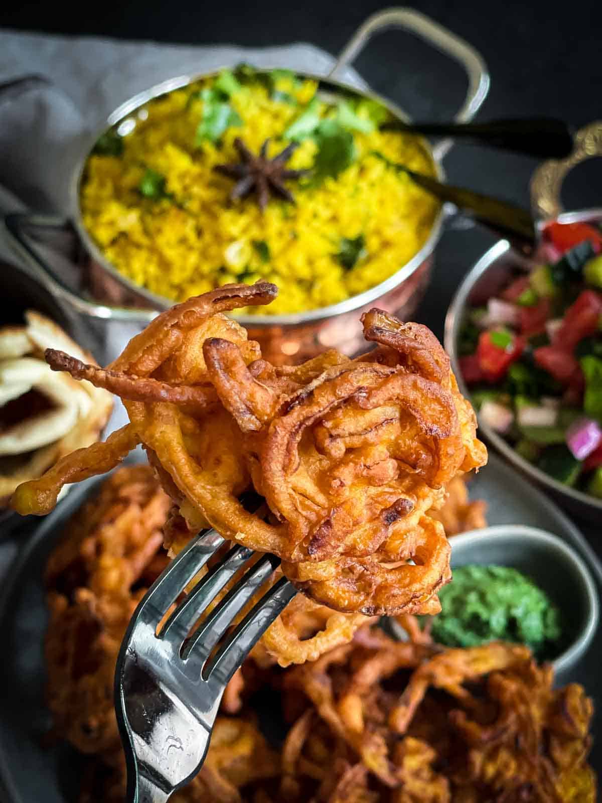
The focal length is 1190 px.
Would a ruler show the pile of onion bhaji seen at 292,457 as wider than 0.18 metres? Write 1 for yes and 0 for no.
Answer: 0
the star anise seen at 260,173, width
Answer: approximately 0.033 metres
how long the yellow rice seen at 231,231 is?
Answer: approximately 0.124 metres
Which has the lower depth value, the pile of onion bhaji seen at 292,457 or the star anise seen at 260,173?
Answer: the pile of onion bhaji
What's the range from the camera to the chopped tomato seen at 497,356?
Answer: approximately 0.432 metres
